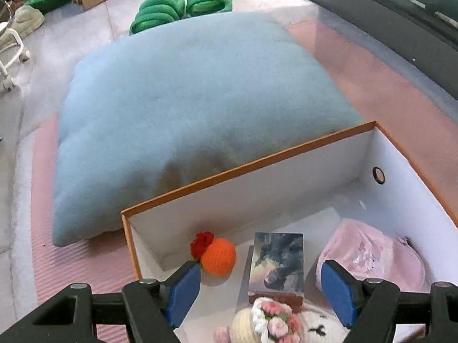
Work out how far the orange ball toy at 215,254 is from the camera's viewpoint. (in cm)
About 32.0 centimetres.
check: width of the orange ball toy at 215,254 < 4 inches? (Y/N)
Y.
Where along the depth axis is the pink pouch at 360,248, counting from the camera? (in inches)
About 12.4 inches.
